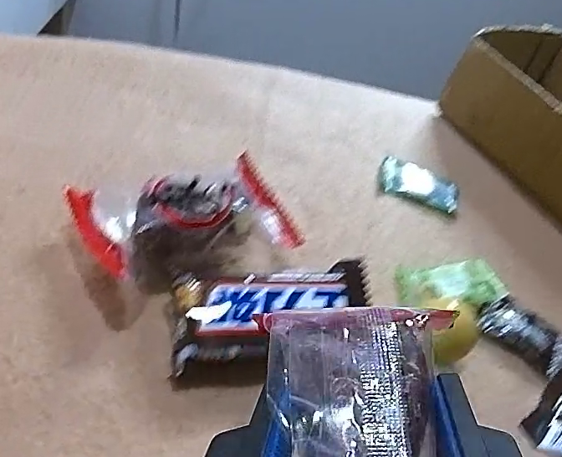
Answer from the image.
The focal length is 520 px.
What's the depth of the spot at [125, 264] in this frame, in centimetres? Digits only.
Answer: 17.6
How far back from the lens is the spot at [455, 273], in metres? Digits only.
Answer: 0.224
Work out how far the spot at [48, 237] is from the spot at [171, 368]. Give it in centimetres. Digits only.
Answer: 7.6
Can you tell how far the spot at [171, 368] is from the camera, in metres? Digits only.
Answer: 0.171
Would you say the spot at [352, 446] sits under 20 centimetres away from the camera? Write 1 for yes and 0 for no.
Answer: 1
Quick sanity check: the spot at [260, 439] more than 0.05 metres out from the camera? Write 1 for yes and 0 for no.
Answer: 1
